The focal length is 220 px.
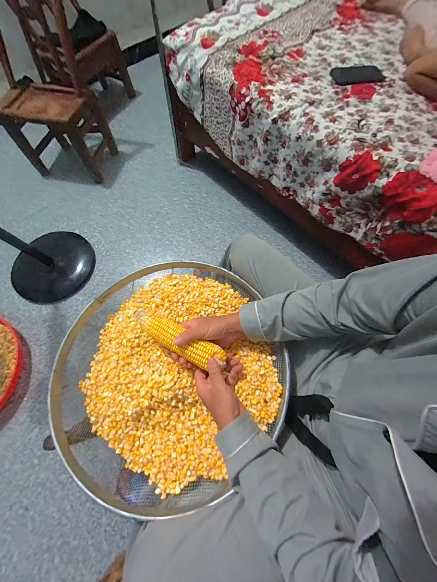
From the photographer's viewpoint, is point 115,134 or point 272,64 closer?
point 272,64

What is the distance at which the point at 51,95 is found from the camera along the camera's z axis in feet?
3.234

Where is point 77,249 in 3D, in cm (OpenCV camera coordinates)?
(-63.0, -18.7, 99.8)

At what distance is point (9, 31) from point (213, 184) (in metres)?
1.014

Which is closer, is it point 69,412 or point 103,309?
point 69,412

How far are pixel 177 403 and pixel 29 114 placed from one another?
4.247 feet

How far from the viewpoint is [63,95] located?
1.000m

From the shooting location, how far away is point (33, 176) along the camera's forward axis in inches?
48.05

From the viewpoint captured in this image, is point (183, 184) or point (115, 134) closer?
point (183, 184)

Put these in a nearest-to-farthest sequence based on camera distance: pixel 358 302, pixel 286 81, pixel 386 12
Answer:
pixel 358 302, pixel 286 81, pixel 386 12

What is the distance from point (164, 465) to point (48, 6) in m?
1.648

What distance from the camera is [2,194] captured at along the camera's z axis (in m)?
1.170

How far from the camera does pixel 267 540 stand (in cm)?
30.8

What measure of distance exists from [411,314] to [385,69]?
1010mm

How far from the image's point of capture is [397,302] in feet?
0.955

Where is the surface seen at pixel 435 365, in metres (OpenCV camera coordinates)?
(0.210, 0.072, 0.216)

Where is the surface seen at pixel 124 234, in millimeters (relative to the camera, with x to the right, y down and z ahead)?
(-465, -278, 1097)

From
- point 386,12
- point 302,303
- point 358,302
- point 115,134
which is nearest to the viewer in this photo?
point 358,302

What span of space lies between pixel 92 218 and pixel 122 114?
818 millimetres

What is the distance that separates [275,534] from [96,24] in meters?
2.027

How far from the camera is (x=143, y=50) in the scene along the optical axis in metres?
1.593

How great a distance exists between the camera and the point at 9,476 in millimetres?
748

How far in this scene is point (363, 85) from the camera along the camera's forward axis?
2.334 ft
